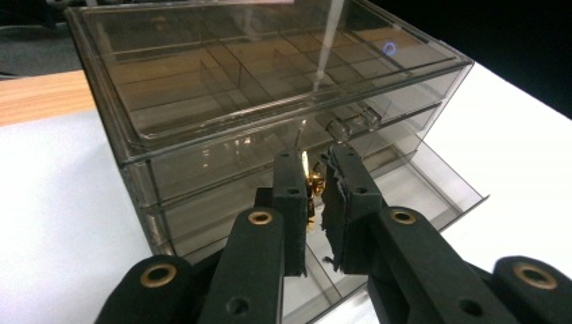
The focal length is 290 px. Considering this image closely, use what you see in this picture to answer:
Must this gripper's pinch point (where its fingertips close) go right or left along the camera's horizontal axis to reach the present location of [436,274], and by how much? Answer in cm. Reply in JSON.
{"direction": "right", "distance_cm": 1.7}

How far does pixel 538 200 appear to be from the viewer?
0.902 feet

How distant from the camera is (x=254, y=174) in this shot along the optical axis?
0.153 meters

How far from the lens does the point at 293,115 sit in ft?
0.454

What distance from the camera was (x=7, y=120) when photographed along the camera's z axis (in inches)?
9.97

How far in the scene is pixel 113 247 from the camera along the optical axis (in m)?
0.182

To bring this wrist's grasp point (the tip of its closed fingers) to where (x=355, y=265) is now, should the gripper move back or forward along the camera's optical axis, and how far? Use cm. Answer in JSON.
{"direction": "back", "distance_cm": 3.5}

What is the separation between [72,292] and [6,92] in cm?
23.1

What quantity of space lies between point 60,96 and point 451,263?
35.1cm

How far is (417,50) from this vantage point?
0.207m

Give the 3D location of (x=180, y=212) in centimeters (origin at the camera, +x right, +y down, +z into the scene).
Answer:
(-5.0, 2.4, 13.9)

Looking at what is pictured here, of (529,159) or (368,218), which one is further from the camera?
(529,159)

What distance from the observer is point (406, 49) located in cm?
20.8

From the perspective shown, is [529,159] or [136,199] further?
[529,159]

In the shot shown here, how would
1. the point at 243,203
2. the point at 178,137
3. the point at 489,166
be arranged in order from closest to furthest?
the point at 178,137
the point at 243,203
the point at 489,166

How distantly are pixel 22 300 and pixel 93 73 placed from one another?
0.424 ft

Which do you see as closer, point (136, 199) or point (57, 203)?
point (136, 199)

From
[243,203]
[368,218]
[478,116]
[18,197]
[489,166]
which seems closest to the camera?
[368,218]

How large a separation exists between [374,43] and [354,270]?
18.5 cm

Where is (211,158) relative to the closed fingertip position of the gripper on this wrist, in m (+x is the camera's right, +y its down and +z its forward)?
(-0.042, -0.009, 0.012)

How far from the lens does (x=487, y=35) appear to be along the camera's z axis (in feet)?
2.284

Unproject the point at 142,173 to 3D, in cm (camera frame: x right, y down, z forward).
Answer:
(-5.3, 0.4, 10.8)

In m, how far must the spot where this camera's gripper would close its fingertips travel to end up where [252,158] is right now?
0.040

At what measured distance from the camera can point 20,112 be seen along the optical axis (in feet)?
0.860

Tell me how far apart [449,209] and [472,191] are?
2.7 centimetres

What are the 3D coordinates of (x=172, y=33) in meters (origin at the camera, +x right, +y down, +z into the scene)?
(-0.070, -0.079, 0.179)

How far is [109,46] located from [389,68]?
164 millimetres
